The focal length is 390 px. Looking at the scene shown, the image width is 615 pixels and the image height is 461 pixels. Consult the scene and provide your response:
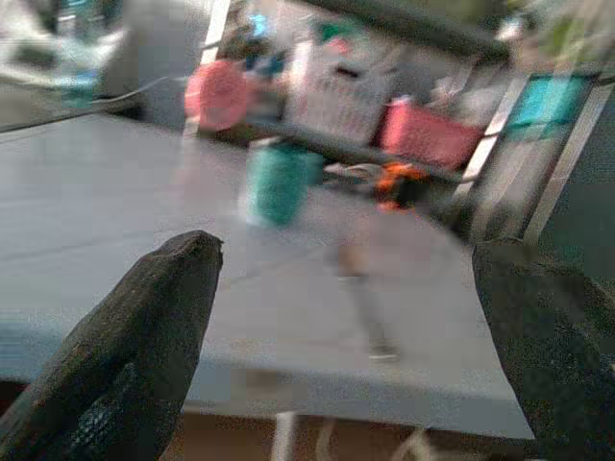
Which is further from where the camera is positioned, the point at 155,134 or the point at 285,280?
the point at 155,134

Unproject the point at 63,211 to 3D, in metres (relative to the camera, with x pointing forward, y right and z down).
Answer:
(0.382, -0.242, -0.012)

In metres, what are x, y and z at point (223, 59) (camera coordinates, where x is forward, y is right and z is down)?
(1.007, -0.221, -0.431)

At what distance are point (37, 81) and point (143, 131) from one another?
32.4 cm

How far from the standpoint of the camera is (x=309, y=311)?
1.116 ft

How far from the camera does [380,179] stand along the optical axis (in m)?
0.860

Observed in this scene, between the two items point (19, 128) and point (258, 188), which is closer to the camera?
point (258, 188)

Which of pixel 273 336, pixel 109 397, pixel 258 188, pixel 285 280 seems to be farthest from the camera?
pixel 258 188

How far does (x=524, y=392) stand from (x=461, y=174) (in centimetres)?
109.3

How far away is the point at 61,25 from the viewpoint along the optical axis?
3.111 feet

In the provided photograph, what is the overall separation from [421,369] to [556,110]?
85.0 cm

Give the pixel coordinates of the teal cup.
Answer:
(276,182)

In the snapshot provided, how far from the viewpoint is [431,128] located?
3.325 ft

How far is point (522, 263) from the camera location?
82 mm

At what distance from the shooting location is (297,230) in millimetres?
510

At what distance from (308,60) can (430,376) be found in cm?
79.7

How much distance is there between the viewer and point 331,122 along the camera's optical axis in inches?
38.39

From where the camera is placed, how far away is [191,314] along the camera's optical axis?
0.269 feet
